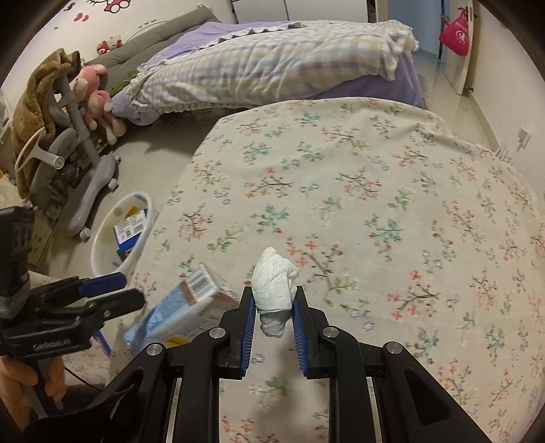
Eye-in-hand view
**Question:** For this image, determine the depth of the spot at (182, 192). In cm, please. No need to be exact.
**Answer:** 30 cm.

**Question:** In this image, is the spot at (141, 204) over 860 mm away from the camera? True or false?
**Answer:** False.

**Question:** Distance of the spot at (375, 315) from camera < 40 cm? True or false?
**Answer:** True.

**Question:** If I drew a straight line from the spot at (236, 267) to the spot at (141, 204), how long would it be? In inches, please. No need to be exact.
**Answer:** 11 in.

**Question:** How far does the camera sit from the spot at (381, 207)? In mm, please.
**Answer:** 215 mm.

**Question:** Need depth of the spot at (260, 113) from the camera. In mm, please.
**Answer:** 337 mm.

